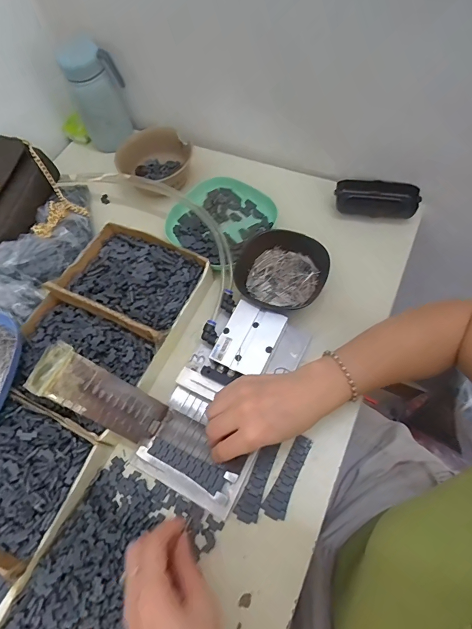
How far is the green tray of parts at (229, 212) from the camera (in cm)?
53.0
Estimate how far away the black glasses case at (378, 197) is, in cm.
52.1
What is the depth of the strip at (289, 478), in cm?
38.5
